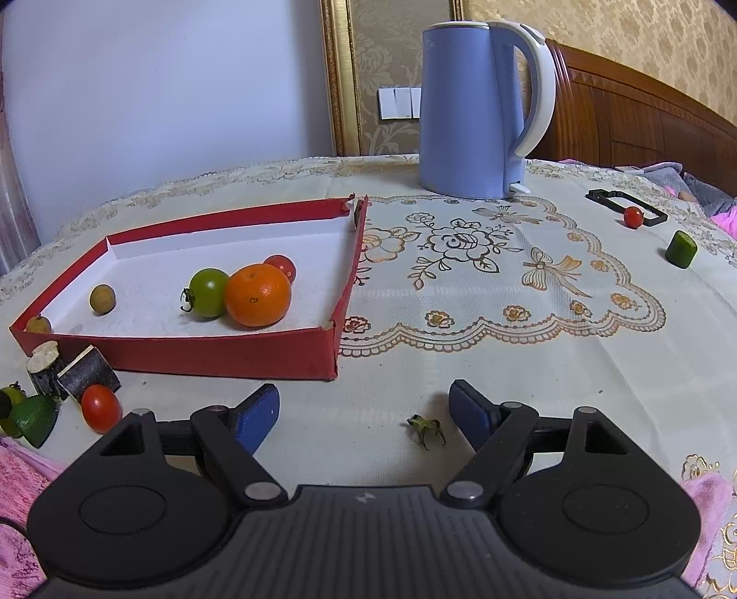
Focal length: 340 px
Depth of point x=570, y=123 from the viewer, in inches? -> 31.4
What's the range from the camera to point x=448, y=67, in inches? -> 12.9
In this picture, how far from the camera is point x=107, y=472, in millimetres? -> 51
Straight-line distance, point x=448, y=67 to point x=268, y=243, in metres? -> 0.294
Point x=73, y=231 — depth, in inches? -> 21.1
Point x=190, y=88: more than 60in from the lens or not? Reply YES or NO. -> NO
